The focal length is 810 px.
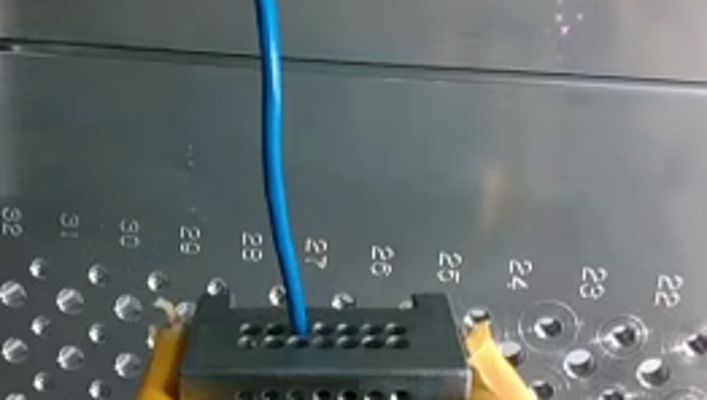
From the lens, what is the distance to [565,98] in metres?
0.225

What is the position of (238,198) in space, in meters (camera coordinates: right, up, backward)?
(-0.035, 0.000, -0.244)

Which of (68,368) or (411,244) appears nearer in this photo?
(411,244)

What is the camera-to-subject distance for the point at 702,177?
224 millimetres

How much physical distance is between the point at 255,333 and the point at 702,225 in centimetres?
15.4

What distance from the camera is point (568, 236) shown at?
0.232 metres

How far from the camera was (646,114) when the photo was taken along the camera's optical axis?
22.3 centimetres

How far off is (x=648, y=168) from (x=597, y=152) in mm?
14

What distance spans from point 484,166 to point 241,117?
72mm

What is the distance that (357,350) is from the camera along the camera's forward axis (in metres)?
0.115

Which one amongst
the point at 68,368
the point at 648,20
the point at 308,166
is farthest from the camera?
the point at 68,368

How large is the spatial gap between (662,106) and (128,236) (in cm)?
15.9

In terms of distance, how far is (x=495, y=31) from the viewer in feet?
0.735

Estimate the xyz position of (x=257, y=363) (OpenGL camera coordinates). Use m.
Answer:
(-0.013, -0.023, -0.112)

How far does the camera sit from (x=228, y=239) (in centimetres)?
24.7

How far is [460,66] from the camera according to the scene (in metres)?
0.227

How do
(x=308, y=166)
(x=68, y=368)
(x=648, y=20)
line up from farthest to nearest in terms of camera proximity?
(x=68, y=368) > (x=308, y=166) > (x=648, y=20)

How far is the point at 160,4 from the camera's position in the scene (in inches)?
9.25

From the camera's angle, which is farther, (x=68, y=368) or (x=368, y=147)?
(x=68, y=368)

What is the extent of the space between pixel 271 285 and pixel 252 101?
0.184 feet

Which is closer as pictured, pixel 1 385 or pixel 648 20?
pixel 648 20

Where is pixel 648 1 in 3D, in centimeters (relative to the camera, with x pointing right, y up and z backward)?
(7.6, 5.1, -21.7)
